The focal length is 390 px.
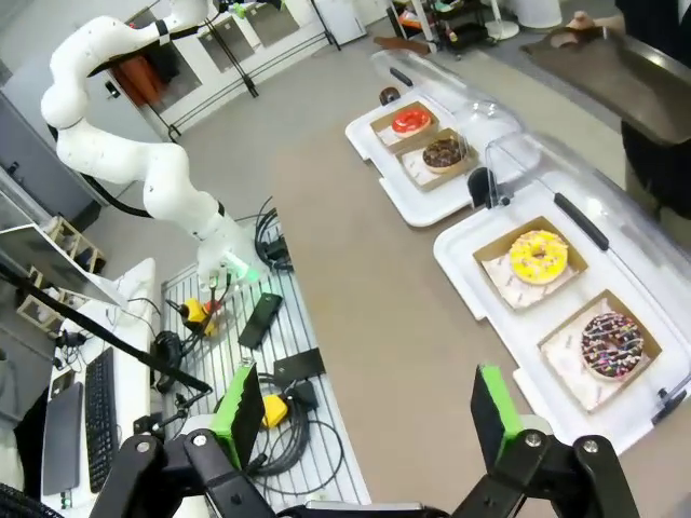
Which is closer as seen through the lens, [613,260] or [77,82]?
[613,260]

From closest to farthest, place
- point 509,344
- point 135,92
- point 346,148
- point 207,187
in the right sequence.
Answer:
point 509,344 → point 346,148 → point 207,187 → point 135,92

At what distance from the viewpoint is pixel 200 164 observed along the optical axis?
338.0 cm

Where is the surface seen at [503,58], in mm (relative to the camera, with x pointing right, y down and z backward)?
(1196, -1585, -2523)

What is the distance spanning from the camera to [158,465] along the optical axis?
0.285 ft

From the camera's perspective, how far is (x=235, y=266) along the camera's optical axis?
3.394 ft

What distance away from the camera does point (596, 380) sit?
0.443 m

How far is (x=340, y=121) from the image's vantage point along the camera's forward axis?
107.7 centimetres

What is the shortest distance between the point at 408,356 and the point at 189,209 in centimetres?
63.6

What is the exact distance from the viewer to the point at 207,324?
97.8 cm

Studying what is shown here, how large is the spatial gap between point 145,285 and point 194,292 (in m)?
0.208

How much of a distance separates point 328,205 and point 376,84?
2424 mm

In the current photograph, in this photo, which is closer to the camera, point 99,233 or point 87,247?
point 87,247

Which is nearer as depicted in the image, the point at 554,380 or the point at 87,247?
the point at 554,380

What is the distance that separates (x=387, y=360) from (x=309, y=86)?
3.318 meters

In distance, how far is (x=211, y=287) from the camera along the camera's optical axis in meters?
1.018

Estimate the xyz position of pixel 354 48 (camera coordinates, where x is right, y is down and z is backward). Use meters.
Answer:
(0.085, -2.231, -3.564)

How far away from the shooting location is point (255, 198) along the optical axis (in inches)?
103.29

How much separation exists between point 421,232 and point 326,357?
0.950ft

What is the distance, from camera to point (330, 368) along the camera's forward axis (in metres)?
0.639

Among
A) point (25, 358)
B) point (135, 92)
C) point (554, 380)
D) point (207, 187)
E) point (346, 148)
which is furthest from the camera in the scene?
point (135, 92)

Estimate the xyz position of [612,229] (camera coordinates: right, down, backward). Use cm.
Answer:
(44.3, -6.3, -54.5)

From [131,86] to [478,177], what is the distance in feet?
13.774
